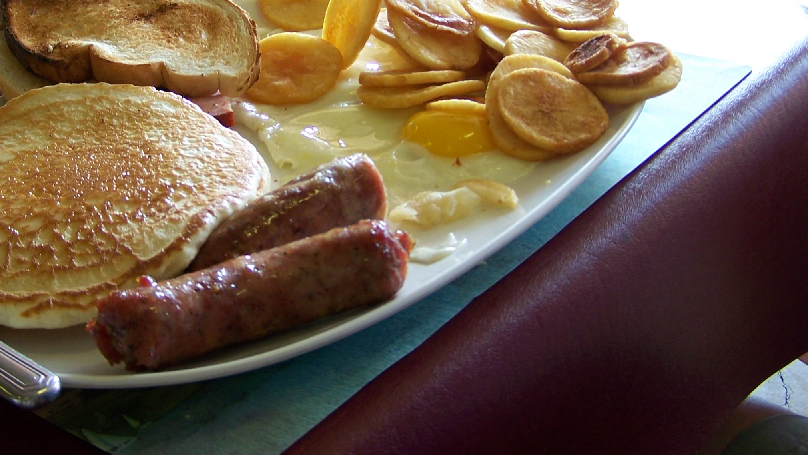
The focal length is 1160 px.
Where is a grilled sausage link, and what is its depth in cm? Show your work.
Location: (251, 296)
Endpoints: (97, 341), (410, 250)
Size in the image = √((410 - 97)² + (341 - 250)²) = 326 px
Physical size ≈ 10.4 cm
Depth = focal length · physical size / size in the image = 1160 · 10.4 / 326 = 37.0 cm
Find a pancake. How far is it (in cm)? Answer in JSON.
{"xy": [61, 203], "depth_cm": 42.5}
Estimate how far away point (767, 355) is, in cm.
49.9
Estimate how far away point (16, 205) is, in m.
0.428
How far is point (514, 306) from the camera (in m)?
0.397
